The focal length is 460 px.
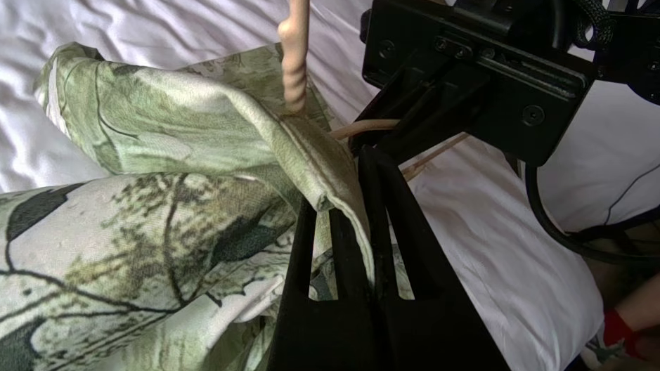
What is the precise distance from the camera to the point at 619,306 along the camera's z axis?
51.21 inches

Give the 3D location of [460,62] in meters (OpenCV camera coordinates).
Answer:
(0.060, -0.056, 0.212)

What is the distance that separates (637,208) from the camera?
1.090 m

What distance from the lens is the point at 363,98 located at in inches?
22.05

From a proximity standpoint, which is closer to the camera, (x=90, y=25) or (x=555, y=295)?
(x=90, y=25)

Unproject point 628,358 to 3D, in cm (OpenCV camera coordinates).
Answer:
(83.3, 48.2, 130.4)

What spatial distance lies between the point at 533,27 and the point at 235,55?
1.105 ft

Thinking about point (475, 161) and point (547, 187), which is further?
point (547, 187)

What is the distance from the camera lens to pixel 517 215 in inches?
23.47

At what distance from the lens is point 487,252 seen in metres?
0.546

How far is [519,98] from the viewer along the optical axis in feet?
0.679

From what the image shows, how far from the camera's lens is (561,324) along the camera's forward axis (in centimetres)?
56.7

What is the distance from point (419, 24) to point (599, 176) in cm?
100.9

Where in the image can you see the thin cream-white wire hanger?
(298, 30)

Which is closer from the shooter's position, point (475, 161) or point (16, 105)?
point (16, 105)

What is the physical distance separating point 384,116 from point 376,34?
0.058 metres

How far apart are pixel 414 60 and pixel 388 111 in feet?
0.113

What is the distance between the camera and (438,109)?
0.631 feet
